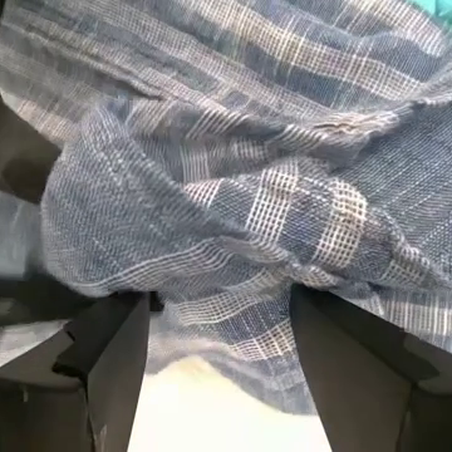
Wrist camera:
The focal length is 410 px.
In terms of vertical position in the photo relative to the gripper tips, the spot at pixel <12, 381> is further down.
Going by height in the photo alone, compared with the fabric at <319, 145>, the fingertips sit lower.
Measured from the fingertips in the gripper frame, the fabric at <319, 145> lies 0.02 metres right, 0.04 metres up and 0.01 metres forward.
